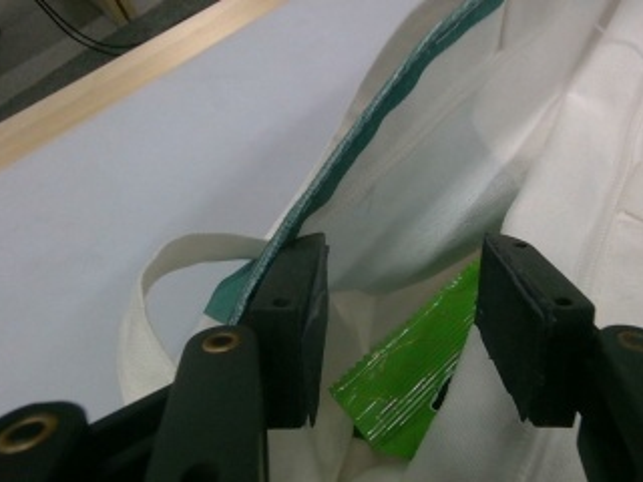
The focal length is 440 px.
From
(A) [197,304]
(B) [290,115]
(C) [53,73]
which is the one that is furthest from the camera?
(C) [53,73]

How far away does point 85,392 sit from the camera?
0.279m

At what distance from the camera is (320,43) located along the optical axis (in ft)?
1.245

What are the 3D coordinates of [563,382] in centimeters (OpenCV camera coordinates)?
(4.2, 2.5, 7.2)

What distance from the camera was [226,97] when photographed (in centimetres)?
36.1

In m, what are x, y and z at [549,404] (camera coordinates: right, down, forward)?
(0.040, 0.029, 0.073)

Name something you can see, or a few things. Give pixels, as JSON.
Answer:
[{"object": "green packet", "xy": [408, 366]}]

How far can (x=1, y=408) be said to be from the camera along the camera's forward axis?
28.3 centimetres

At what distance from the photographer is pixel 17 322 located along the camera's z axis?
0.305 m

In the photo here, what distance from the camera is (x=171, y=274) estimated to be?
30.7 cm

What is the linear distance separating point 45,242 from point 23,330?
62 millimetres

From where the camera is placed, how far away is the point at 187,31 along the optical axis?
409mm

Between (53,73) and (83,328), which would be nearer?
(83,328)

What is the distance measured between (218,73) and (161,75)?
0.047 meters

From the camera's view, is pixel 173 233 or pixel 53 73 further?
pixel 53 73

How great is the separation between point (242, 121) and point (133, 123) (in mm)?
86

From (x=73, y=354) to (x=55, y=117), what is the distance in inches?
8.47

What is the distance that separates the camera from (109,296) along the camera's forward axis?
302mm
